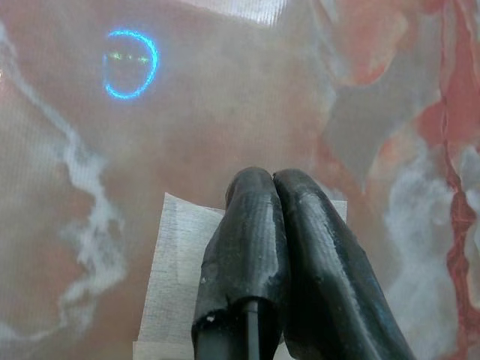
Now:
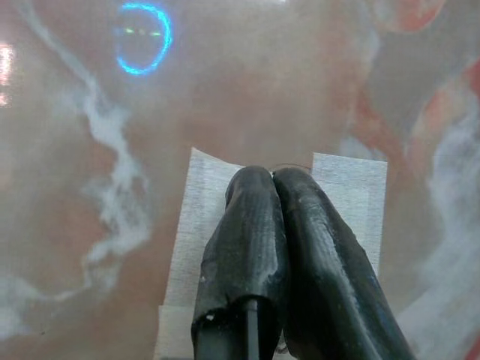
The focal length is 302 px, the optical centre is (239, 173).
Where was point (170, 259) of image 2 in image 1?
[144, 296]
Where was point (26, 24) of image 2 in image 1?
[13, 83]
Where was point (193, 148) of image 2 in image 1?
[166, 193]
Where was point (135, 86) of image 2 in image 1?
[112, 137]
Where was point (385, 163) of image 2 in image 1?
[345, 203]
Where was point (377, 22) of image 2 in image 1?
[334, 77]
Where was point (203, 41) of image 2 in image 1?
[176, 96]
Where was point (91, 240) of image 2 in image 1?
[68, 280]
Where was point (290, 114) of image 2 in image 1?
[256, 159]
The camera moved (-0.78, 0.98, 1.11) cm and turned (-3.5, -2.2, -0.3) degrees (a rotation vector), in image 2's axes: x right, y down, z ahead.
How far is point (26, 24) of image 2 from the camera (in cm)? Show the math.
In image 1: (13, 83)
Lens distortion: small
Without the rotation = (13, 83) rotated by (3.5, 2.2, 0.3) degrees = (27, 64)
Disparity in y = 64 - 24 = 40 px
Pixels from centre = 64 - 173 = -109 px
Depth = (focal length * move down - pixels from centre * move ahead) / disparity = (302 * 0.98 - (-109) * 1.11) / 40 = (295.96 - (-120.99)) / 40 = 416.95 / 40 = 10.4 cm
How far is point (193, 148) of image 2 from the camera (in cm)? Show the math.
In image 1: (166, 193)
Lens distortion: small
Without the rotation = (166, 193) rotated by (3.5, 2.2, 0.3) degrees = (178, 174)
Disparity in y = 174 - 148 = 26 px
Pixels from centre = 174 - 173 = 1 px
Depth = (focal length * move down - pixels from centre * move ahead) / disparity = (302 * 0.98 - 1 * 1.11) / 26 = (295.96 - 1.11) / 26 = 294.85 / 26 = 11.3 cm
